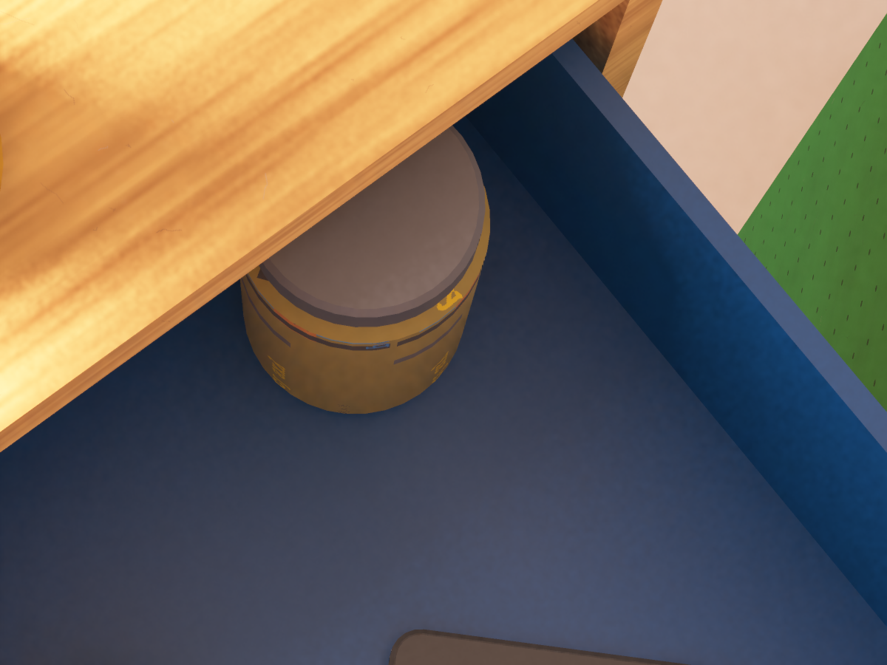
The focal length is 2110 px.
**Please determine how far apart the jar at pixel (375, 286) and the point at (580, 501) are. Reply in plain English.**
A string stretched from the jar at pixel (375, 286) to the point at (580, 501) would measure 14.8 cm.

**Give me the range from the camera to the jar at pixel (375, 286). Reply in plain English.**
The jar at pixel (375, 286) lies at roughly 60.6 cm from the camera.

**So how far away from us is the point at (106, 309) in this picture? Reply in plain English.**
Measured from the camera, the point at (106, 309) is 55.9 cm away.

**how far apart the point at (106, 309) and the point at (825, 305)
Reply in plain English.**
A string stretched from the point at (106, 309) to the point at (825, 305) would measure 62.0 cm.

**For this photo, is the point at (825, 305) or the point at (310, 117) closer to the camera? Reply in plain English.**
Of the point at (825, 305) and the point at (310, 117), the one in front from the camera's view is the point at (310, 117).

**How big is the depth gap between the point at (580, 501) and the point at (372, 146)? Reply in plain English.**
The difference in camera distance, the point at (580, 501) minus the point at (372, 146), is 14.2 cm.

